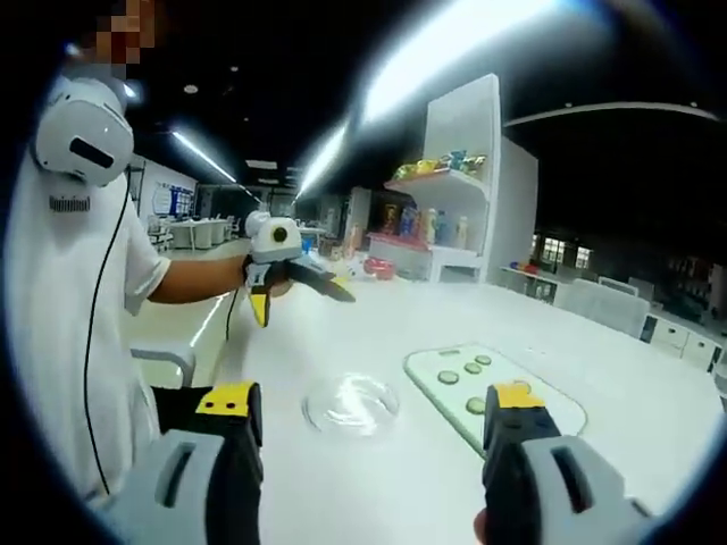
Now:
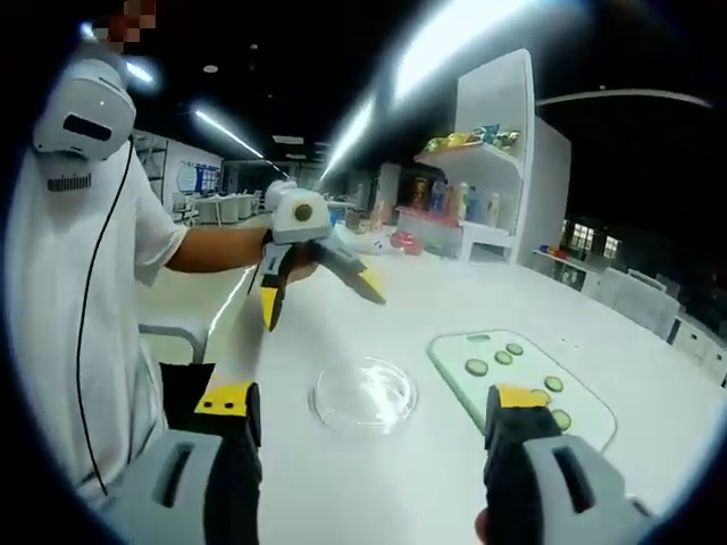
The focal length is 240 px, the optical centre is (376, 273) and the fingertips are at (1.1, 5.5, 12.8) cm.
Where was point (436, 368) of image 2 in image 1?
[412, 380]
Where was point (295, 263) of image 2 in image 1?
[275, 280]
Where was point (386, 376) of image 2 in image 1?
[368, 388]
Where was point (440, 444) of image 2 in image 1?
[421, 444]
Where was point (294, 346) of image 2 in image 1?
[281, 363]
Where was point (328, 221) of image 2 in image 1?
[301, 246]
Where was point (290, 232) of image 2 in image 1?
[269, 252]
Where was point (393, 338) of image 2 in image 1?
[371, 355]
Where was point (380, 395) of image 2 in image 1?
[363, 405]
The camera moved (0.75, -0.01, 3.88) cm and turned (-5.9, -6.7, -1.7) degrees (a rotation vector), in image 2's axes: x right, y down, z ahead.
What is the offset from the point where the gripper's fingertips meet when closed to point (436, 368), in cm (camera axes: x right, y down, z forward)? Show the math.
Match in image 1: (412, 380)
Lens distortion: too large to triangulate
Depth ~ 28.6 cm
Right of the camera ~ 7.8 cm
Down from the camera ~ 12.3 cm
Offset = (right, down, depth) - fingertips = (7.8, 12.3, 28.6) - (1.1, 5.5, 12.8) = (6.7, 6.8, 15.8) cm
Is that point where the fingertips would close? no
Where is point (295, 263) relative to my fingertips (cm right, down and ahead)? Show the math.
Match in image 1: (275, 280)
Lens distortion: too large to triangulate
Depth ~ 30.8 cm
Right of the camera ~ -10.7 cm
Down from the camera ~ -1.2 cm
Offset = (right, down, depth) - fingertips = (-10.7, -1.2, 30.8) - (1.1, 5.5, 12.8) = (-11.8, -6.7, 18.0) cm
Is that point where the fingertips would close? no
